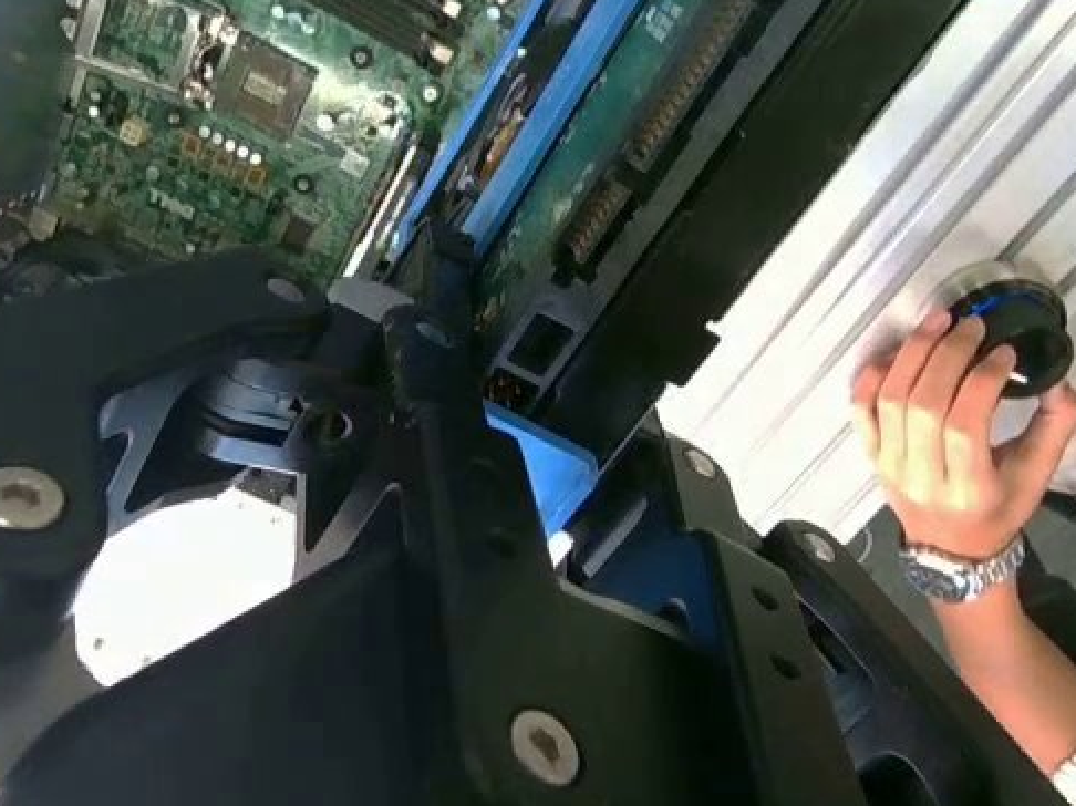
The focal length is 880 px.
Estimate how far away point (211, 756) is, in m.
0.06
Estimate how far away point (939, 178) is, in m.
0.46
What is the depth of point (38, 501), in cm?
7.0
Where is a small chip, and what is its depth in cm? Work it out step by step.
Position in the image: (266, 85)
Endpoints: (226, 69), (304, 104)
Size in pixels = sqrt((304 - 226)^2 + (104 - 69)^2) = 85 px
Real size ≈ 4.3 cm
Distance from the camera = focal length * real size / size in pixels = 880 * 4.3 / 85 = 44.5 cm
